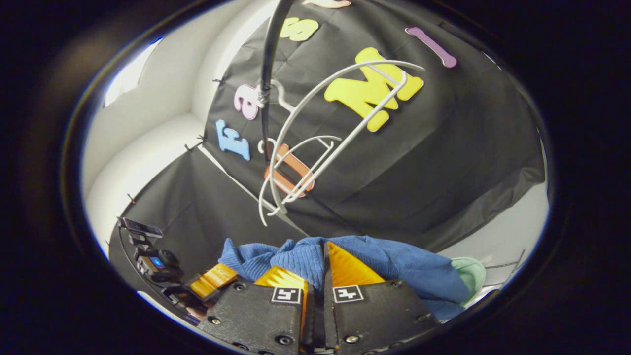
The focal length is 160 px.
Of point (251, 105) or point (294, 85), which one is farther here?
point (251, 105)

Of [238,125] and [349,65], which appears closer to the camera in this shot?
[349,65]

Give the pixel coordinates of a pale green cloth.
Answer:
(468, 273)

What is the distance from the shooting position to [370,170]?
0.736 metres

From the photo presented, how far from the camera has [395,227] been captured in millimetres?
894

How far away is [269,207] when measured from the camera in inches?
42.36

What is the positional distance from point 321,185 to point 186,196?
2.884ft

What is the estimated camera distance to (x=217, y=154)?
1.060 meters

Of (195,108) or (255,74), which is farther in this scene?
(195,108)

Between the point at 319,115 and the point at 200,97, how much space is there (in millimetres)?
1885

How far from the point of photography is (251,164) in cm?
98.4

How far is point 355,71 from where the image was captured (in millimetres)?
486

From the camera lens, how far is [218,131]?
922mm

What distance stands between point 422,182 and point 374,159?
29.2cm

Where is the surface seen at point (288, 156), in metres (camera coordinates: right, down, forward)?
(-0.154, -0.151, 0.836)

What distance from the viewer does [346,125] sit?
0.643 metres

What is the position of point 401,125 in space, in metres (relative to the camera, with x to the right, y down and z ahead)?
(0.355, -0.266, 0.565)

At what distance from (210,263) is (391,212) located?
4.185 ft
